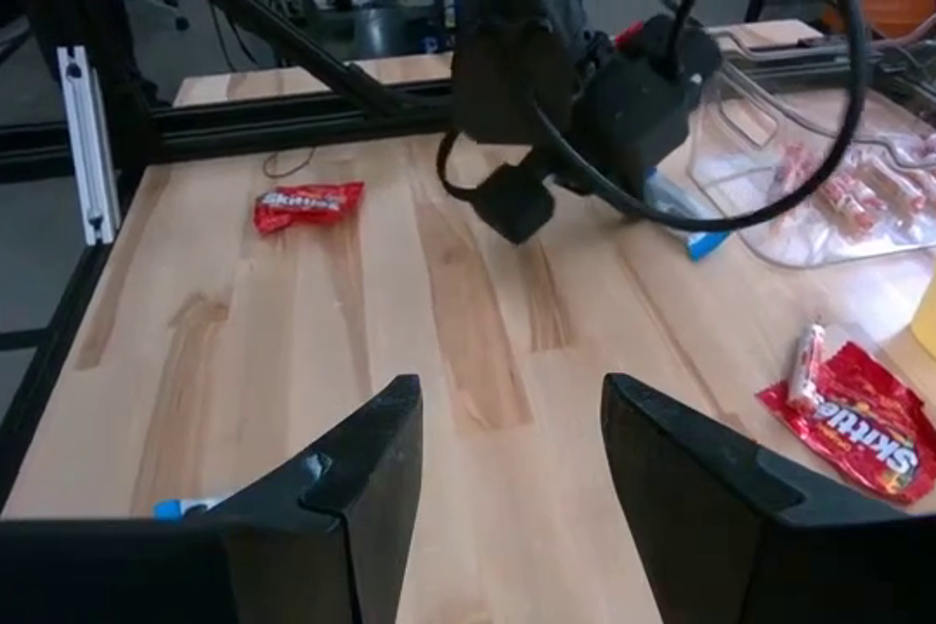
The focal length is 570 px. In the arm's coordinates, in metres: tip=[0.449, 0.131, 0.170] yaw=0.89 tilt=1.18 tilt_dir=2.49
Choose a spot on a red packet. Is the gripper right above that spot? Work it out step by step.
Red packet: pixel (867, 430)
Spot straight below the gripper: below the image
Error right in the image ~ 0.182 m
Error up in the image ~ 0.102 m
Image right, in the arm's axes = (cos(yaw), sin(yaw)) = (cos(0.89), sin(0.89)) = (0.629, 0.777)
Image up, in the arm's axes = (-sin(yaw), cos(yaw)) = (-0.777, 0.629)
Move = error right * image right + error up * image up = 0.182 * (0.629, 0.777) + 0.102 * (-0.777, 0.629) = (0.035, 0.206) m
Target = tip + move = (0.449, 0.131) + (0.035, 0.206) = (0.484, 0.337) m
Length of the move = sqrt(0.035**2 + 0.206**2) = 0.209 m
Lined up (within 0.02 m)? 0.209 >= 0.02, so no
